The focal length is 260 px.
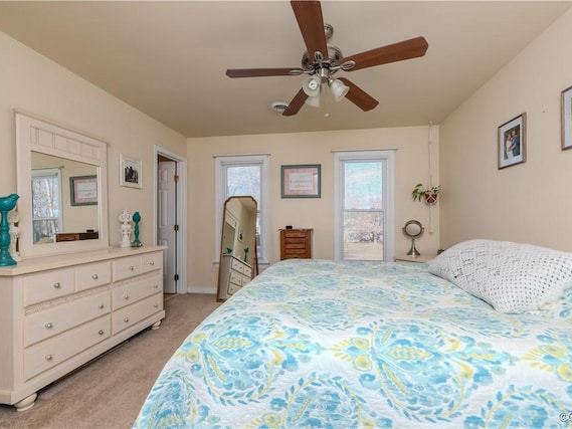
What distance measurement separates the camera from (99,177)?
2608mm

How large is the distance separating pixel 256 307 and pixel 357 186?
9.79ft

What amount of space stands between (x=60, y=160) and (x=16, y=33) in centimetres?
88

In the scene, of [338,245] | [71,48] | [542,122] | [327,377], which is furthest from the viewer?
[338,245]

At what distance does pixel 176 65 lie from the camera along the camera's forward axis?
7.12 feet

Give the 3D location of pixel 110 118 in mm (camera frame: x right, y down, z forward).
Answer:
(-1783, -985, 2747)

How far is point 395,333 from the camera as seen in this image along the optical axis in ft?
2.90

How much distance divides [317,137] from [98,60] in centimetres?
253

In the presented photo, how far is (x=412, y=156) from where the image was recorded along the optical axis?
11.5ft

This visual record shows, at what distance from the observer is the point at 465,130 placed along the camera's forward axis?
270cm

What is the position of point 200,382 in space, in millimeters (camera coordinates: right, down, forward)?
(-290, 577, 908)

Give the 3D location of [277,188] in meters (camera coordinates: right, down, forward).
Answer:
(-0.11, -0.39, 3.88)

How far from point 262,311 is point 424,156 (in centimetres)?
335

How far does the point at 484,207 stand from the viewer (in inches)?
94.4

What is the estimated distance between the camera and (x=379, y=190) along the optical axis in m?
3.68

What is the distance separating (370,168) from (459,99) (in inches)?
52.3

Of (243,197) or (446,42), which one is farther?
(243,197)

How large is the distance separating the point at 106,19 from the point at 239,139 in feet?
7.62

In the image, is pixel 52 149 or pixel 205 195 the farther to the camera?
pixel 205 195

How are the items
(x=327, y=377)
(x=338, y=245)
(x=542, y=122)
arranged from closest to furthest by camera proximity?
(x=327, y=377) → (x=542, y=122) → (x=338, y=245)

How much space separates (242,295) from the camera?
1309mm

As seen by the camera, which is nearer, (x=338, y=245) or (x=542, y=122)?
(x=542, y=122)

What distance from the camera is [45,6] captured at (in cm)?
162
